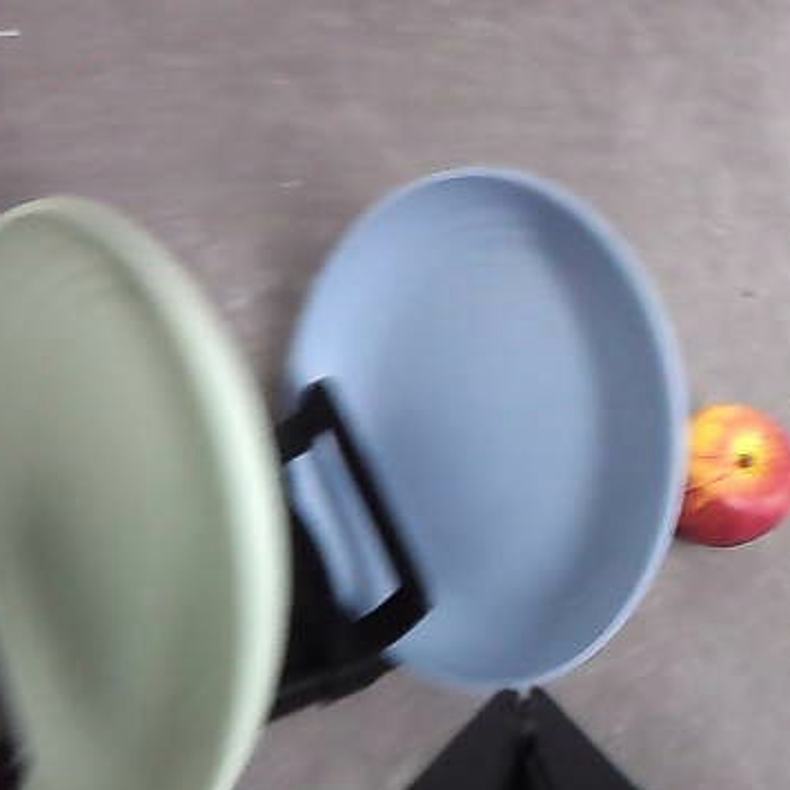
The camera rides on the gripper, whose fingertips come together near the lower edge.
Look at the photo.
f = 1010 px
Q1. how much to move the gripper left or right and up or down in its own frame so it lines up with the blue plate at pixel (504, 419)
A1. Shift 0.007 m left and 0.034 m down.

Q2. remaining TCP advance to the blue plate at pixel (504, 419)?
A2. Estimated 0.288 m.

